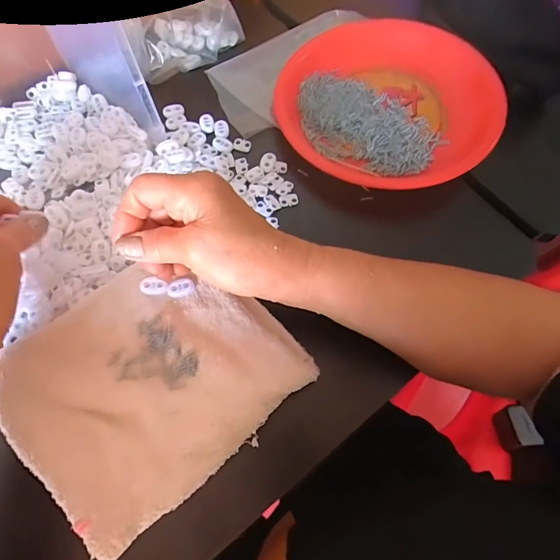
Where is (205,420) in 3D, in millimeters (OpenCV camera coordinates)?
(-53, 99, 271)

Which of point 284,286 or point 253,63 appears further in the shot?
point 253,63

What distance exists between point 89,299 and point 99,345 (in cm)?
4.0

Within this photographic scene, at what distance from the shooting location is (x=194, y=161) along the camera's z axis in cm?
38.2

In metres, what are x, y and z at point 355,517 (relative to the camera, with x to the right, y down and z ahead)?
(0.078, 0.244, 0.395)

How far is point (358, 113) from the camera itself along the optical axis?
1.328 feet

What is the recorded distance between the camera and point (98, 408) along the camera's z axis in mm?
274

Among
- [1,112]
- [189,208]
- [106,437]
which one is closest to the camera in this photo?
[189,208]

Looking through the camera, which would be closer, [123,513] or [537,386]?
[123,513]

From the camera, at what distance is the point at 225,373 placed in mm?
285

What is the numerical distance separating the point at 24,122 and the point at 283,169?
267 millimetres

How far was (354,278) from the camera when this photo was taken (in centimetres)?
25.3

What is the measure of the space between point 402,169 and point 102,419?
0.337 m

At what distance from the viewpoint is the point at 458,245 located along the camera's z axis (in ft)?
1.431

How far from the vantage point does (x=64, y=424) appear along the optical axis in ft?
0.881

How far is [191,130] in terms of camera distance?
15.68 inches

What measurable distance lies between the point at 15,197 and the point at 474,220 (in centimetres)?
45.2

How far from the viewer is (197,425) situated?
27.0 cm

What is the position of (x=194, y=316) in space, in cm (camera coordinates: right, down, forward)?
(-6.9, 2.9, 30.9)

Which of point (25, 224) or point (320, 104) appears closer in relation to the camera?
point (25, 224)

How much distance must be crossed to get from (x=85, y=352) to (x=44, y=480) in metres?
0.088

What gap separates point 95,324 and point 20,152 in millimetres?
204

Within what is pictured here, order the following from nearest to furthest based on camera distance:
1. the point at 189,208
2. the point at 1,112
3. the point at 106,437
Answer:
1. the point at 189,208
2. the point at 106,437
3. the point at 1,112
